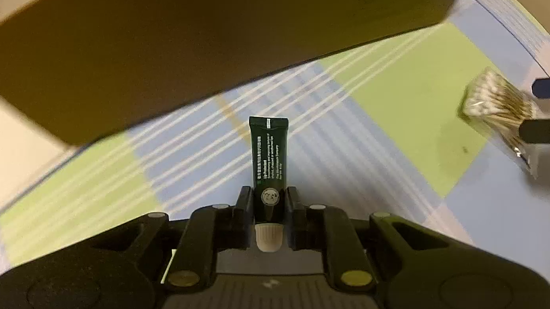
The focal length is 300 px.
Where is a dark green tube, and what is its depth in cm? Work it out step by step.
Pixel: (268, 154)
Endpoints: (268, 117), (268, 252)
Apparent size = 252 − 117 = 135 px
Physical size ≈ 7.1 cm
Distance = focal length × physical size / apparent size = 300 × 7.1 / 135 = 15.8 cm
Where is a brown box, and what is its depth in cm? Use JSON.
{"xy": [236, 5], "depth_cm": 13.1}
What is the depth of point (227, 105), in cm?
19.5
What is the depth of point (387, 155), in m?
0.18
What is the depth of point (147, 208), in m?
0.17
